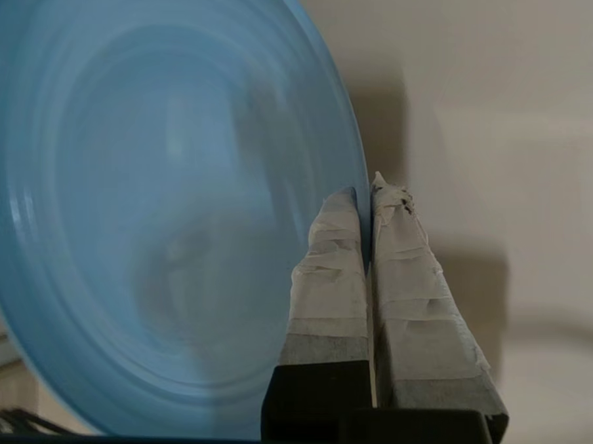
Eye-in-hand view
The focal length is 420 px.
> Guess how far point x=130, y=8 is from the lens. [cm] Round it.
Roughly 16 cm.
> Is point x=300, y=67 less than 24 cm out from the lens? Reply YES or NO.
YES.
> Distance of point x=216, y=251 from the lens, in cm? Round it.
Roughly 18 cm.
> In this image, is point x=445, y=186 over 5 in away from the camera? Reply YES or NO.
YES.
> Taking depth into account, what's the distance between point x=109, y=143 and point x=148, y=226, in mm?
Roughly 39 mm.
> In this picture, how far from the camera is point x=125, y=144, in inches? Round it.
Roughly 7 in.
